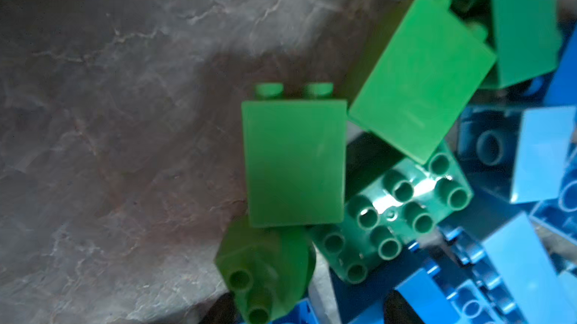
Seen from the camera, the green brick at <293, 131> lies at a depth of 80 millimeters.
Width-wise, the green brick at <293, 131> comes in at 32 millimeters.
